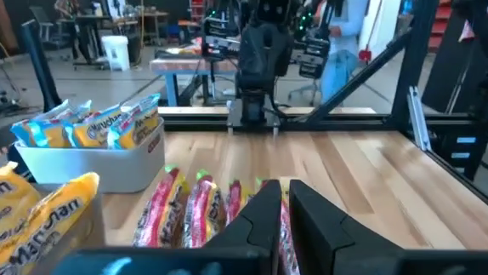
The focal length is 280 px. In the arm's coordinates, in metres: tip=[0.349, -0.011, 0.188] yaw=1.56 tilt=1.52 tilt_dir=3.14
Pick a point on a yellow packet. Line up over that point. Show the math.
Yellow packet: at (14, 197)
Going straight down, the gripper lands: below the image
Offset right in the image ~ -0.273 m
Offset up in the image ~ 0.147 m
Image right, in the arm's axes = (cos(yaw), sin(yaw)) = (cos(1.56), sin(1.56)) = (0.011, 1.000)
Image up, in the arm's axes = (-sin(yaw), cos(yaw)) = (-1.000, 0.011)
Move = offset right * image right + offset up * image up = -0.273 * (0.011, 1.000) + 0.147 * (-1.000, 0.011) = (-0.150, -0.271) m
Target = tip + move = (0.349, -0.011) + (-0.150, -0.271) = (0.199, -0.282) m
Distance to move = sqrt((-0.150)**2 + (-0.271)**2) = 0.310 m
Already lined up (within 0.02 m)? 0.310 >= 0.02, so no
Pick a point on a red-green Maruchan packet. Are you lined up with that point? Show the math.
Red-green Maruchan packet: at (206, 212)
Going straight down, the gripper lands: below the image
Offset right in the image ~ -0.059 m
Offset up in the image ~ 0.101 m
Image right, in the arm's axes = (cos(yaw), sin(yaw)) = (cos(1.56), sin(1.56)) = (0.011, 1.000)
Image up, in the arm's axes = (-sin(yaw), cos(yaw)) = (-1.000, 0.011)
Move = offset right * image right + offset up * image up = -0.059 * (0.011, 1.000) + 0.101 * (-1.000, 0.011) = (-0.102, -0.058) m
Target = tip + move = (0.349, -0.011) + (-0.102, -0.058) = (0.247, -0.069) m
Distance to move = sqrt((-0.102)**2 + (-0.058)**2) = 0.117 m
Lined up (within 0.02 m)? 0.117 >= 0.02, so no
